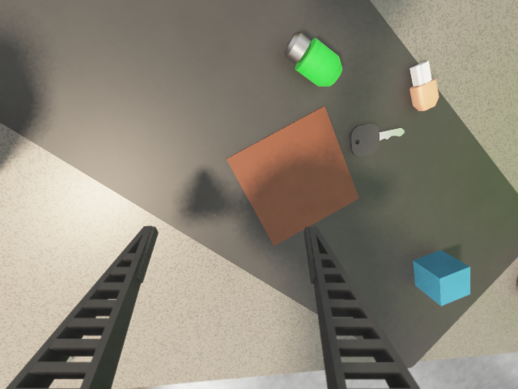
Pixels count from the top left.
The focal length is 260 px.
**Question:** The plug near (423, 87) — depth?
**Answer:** 20.8 centimetres

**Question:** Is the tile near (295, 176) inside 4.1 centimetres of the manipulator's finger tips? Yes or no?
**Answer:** no

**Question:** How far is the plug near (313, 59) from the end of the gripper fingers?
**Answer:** 12.6 centimetres

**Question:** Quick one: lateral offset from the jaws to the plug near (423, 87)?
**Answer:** right: 14.7 centimetres

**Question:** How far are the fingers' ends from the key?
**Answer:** 15.0 centimetres

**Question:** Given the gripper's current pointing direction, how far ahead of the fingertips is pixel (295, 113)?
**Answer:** 10.4 centimetres

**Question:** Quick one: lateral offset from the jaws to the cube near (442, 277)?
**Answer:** right: 18.6 centimetres

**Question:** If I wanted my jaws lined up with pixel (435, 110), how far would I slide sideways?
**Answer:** right: 17.1 centimetres

